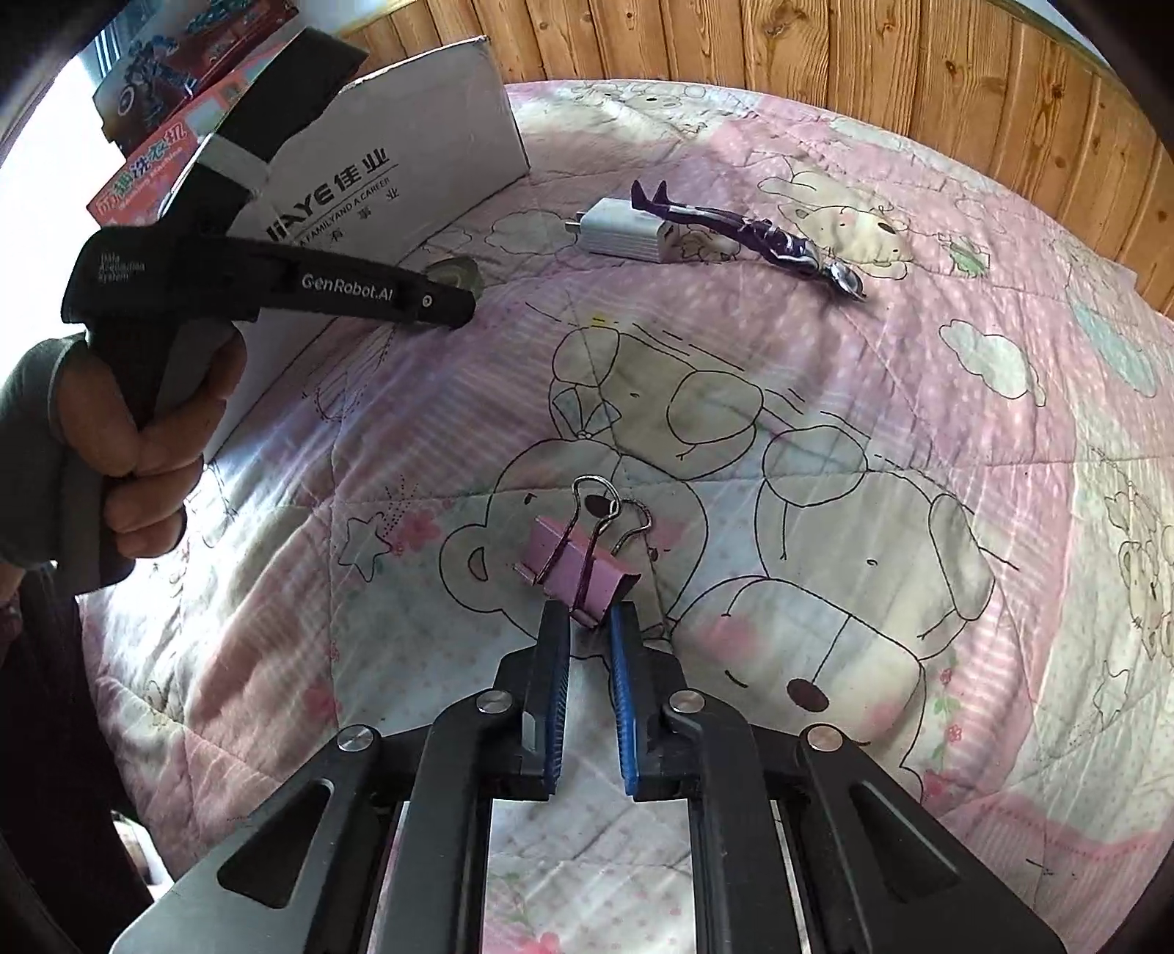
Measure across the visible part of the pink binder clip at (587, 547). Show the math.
Physical size ≈ 3.9 cm
Edges: (549, 596), (626, 500)
Size in the image = √((626 - 549)² + (596 - 500)²) = 123 px
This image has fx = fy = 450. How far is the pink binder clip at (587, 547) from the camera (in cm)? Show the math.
Depth = focal length × physical size / size in the image = 450 × 3.9 / 123 = 14.3 cm
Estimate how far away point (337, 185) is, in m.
0.17
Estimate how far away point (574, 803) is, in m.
0.11
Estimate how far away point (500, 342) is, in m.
0.19
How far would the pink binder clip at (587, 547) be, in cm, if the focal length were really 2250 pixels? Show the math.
Depth = focal length × physical size / size in the image = 2250 × 3.9 / 123 = 71.3 cm
